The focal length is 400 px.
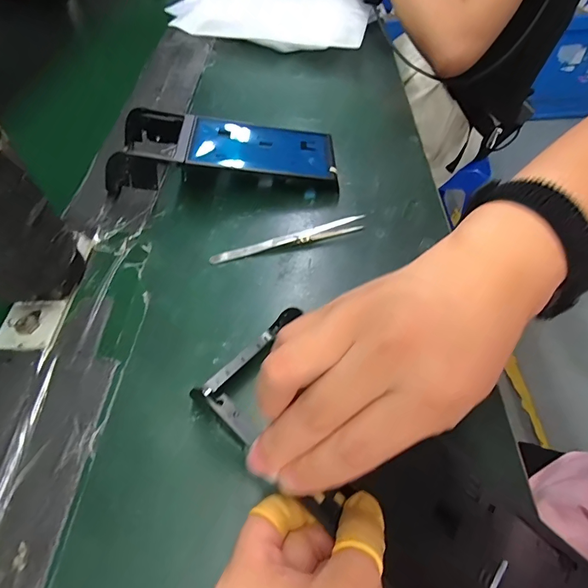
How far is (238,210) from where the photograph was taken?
0.362m

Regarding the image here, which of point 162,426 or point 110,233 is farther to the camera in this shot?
point 110,233

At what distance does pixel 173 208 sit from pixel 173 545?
263 millimetres

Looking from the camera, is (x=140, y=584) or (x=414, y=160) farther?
(x=414, y=160)

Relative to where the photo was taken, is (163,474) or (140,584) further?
(163,474)

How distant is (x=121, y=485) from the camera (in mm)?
224

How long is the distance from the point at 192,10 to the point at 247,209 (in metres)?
0.442

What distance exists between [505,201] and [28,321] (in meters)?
0.309

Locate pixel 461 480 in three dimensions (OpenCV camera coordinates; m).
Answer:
(0.091, 0.101, 0.216)

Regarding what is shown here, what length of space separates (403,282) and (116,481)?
193 millimetres

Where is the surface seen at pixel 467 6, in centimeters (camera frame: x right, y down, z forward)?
(20.3, -33.5, 46.5)

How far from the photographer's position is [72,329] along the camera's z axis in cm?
28.0

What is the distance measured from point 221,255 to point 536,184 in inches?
8.72

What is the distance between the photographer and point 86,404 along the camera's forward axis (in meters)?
0.251

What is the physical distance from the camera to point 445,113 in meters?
0.742

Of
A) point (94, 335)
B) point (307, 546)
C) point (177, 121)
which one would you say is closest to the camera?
point (307, 546)

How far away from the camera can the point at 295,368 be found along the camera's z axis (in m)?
0.146

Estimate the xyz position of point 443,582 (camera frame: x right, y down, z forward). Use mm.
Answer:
(70, 135, 186)

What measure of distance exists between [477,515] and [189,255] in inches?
10.25

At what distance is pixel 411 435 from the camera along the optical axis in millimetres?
138

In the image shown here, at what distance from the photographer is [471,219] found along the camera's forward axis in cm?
19.2

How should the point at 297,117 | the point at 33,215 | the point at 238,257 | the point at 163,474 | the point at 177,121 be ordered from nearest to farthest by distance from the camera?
the point at 163,474 → the point at 33,215 → the point at 238,257 → the point at 177,121 → the point at 297,117

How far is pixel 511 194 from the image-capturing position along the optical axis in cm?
19.4
